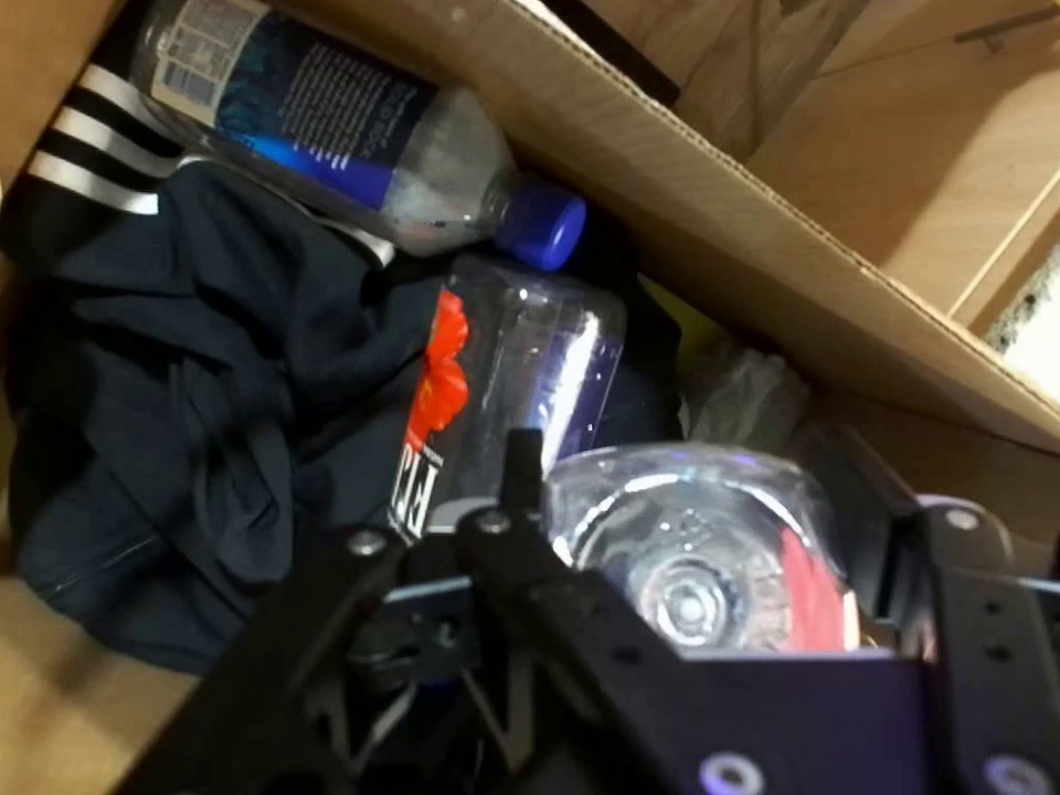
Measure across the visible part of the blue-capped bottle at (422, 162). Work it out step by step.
True span ~ 18.0 cm
Edge pixels: (136, 43), (579, 228)
Span in pixels = sqrt((579 - 136)**2 + (228 - 43)**2) = 480 px
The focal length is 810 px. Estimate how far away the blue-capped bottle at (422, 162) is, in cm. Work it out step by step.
Distance from the camera = focal length * true span / span in pixels = 810 * 18.0 / 480 = 30.4 cm
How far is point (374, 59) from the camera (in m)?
0.289
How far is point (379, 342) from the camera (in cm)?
33.0
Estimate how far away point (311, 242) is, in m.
0.313
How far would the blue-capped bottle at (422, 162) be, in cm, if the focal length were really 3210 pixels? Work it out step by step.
Distance from the camera = focal length * true span / span in pixels = 3210 * 18.0 / 480 = 120.4 cm
